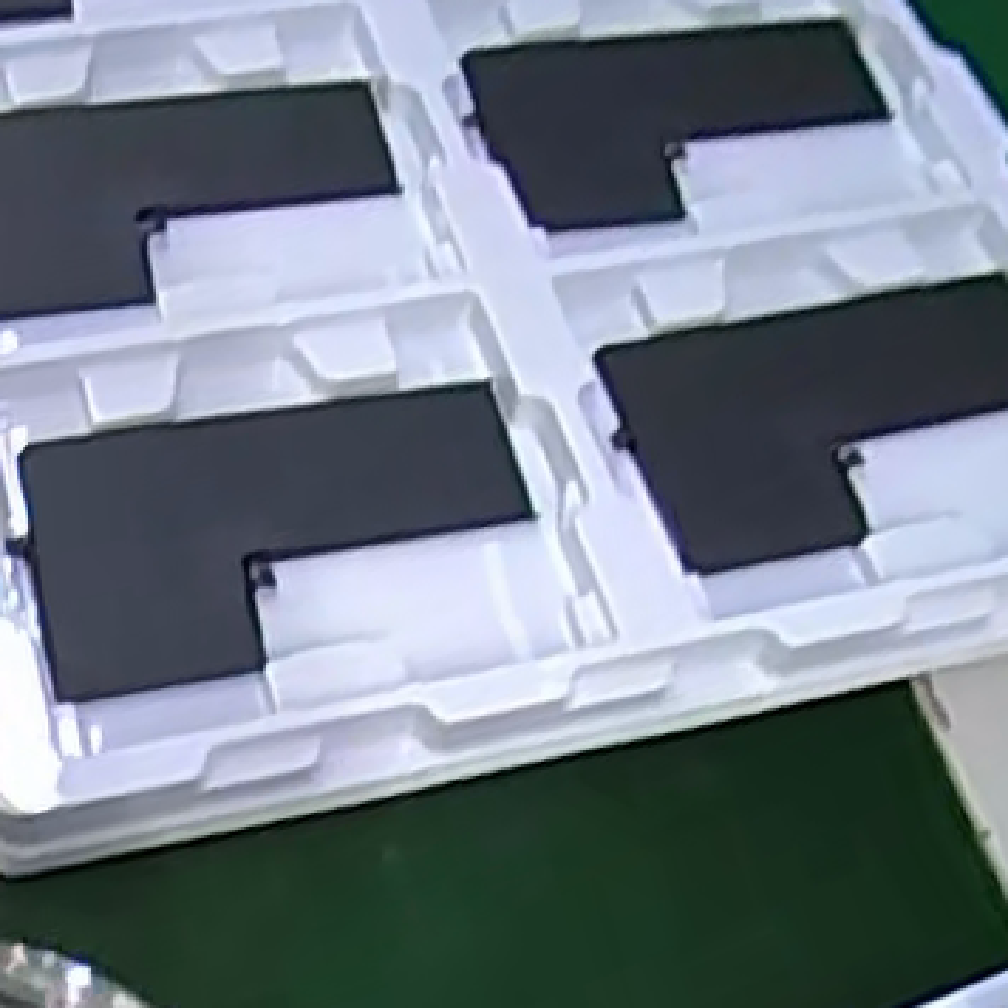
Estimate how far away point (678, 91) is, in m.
0.455
